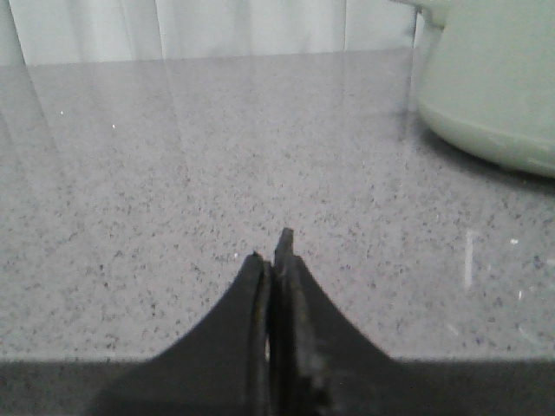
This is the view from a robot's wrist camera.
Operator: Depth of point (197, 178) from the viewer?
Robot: 0.34 m
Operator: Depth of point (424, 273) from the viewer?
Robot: 0.22 m
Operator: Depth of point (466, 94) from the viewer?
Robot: 0.30 m
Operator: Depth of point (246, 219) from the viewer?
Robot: 0.28 m
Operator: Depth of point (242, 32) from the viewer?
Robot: 0.74 m
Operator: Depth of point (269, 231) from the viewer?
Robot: 0.27 m
